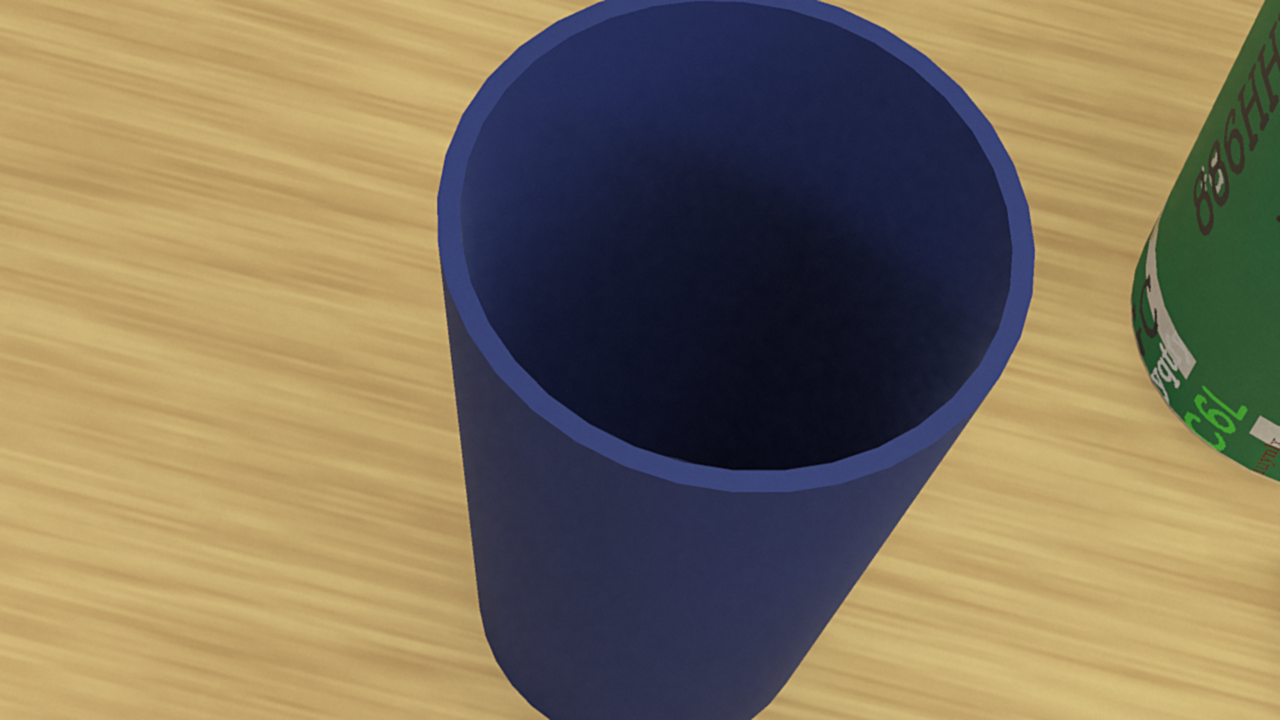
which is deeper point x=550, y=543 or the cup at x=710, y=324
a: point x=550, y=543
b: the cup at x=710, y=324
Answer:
b
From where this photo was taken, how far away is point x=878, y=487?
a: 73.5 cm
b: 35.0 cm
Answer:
b
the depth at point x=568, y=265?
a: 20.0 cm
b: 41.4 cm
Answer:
b
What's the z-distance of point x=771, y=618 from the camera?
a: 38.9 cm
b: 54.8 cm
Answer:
a
